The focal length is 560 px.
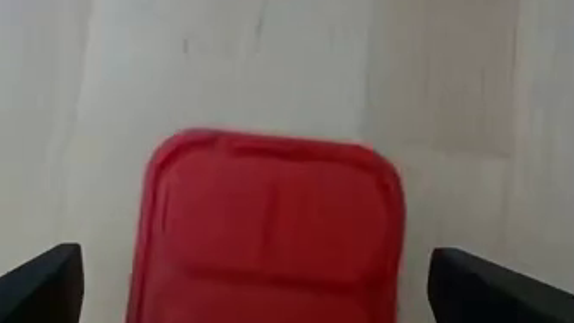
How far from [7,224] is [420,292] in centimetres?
13.4

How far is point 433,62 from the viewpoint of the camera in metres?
0.190

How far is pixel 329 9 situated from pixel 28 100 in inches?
4.13

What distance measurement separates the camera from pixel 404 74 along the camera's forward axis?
7.44 inches

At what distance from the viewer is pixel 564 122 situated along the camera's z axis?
0.192 metres

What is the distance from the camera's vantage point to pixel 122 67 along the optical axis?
181mm

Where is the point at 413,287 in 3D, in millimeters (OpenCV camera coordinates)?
(38, 40, 181)

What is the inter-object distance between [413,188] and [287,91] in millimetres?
50

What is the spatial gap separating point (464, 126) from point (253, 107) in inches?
2.65

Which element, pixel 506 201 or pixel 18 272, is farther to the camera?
pixel 506 201

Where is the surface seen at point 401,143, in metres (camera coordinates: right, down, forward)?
(0.035, -0.006, 0.186)

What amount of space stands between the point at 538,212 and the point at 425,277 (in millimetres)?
41

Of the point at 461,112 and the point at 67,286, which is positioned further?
the point at 461,112

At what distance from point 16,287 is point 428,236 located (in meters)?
0.135

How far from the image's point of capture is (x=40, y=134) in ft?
0.576

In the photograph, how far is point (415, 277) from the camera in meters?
0.182

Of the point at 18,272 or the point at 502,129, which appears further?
the point at 502,129

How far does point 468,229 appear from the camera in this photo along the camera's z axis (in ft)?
0.607

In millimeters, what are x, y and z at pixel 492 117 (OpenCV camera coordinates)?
(64, -14, 190)

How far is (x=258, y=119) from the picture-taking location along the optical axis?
18.3 cm

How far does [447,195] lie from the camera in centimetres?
18.6
